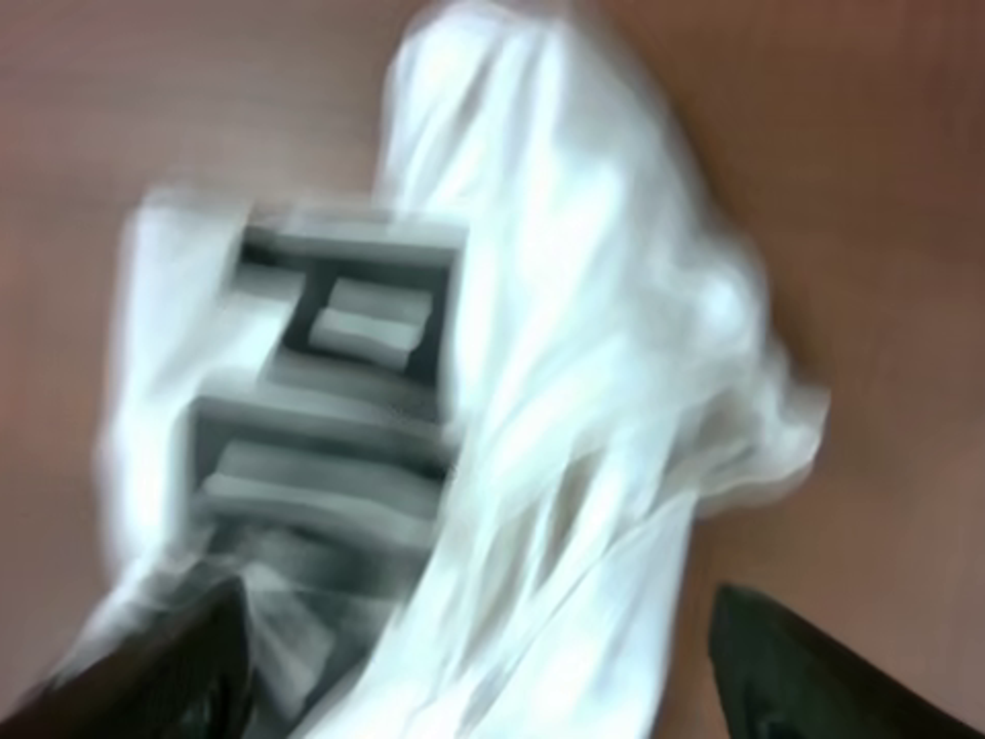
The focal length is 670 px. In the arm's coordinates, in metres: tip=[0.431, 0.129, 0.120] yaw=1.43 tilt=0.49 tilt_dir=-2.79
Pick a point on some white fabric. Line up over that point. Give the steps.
White fabric: pixel (637, 421)
Where the gripper would land: (577, 499)
Gap right in the picture ≈ 0.015 m
Gap up in the picture ≈ 0.021 m
Picture right, in the arm's axes = (cos(yaw), sin(yaw)) = (cos(1.43), sin(1.43)) = (0.140, 0.990)
Picture up, in the arm's axes = (-sin(yaw), cos(yaw)) = (-0.990, 0.140)
Move = gap right × picture right + gap up × picture up = 0.015 × (0.140, 0.990) + 0.021 × (-0.990, 0.140) = (-0.019, 0.018) m
New position = tip + move = (0.431, 0.129) + (-0.019, 0.018) = (0.412, 0.147) m
Length of the move = √((-0.019)² + 0.018²) = 0.026 m
Lined up before moving (within 0.02 m)? 0.026 ≥ 0.02, so no
